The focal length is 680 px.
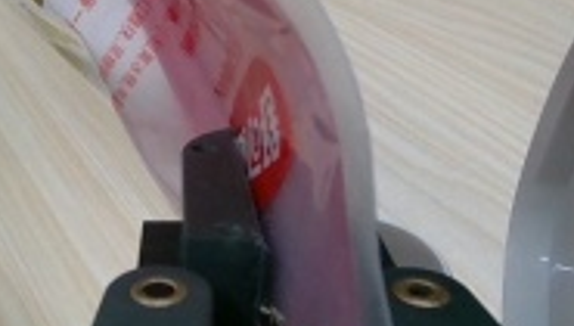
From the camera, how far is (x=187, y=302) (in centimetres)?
7.2

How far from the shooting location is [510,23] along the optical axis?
15.46 inches

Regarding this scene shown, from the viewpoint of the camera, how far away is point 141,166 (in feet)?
1.115

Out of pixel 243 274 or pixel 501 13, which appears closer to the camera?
pixel 243 274

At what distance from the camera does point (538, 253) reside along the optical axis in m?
0.160

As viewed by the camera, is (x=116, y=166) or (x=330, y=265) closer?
(x=330, y=265)

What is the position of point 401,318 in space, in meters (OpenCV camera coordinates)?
(0.012, 0.017, 0.075)

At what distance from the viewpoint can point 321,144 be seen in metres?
0.078

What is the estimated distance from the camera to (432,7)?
0.407 metres

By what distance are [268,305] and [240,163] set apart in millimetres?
22

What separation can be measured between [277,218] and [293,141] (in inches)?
0.44

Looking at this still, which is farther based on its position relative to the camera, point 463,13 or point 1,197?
point 463,13

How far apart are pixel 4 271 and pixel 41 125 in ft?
0.317

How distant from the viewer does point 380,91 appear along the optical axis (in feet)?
1.197

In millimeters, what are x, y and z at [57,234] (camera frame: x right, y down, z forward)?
(-110, 34, 313)

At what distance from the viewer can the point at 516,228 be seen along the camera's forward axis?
163 millimetres

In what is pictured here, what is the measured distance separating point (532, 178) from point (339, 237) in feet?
0.315
